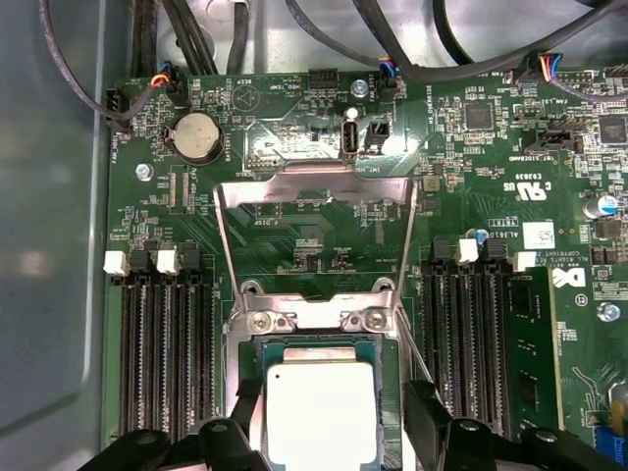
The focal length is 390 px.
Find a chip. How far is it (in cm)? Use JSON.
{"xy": [478, 113], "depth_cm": 16.9}
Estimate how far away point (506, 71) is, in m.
0.171
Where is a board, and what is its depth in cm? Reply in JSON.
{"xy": [467, 137], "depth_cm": 16.8}
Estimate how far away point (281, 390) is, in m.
0.150
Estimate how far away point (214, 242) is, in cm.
16.5
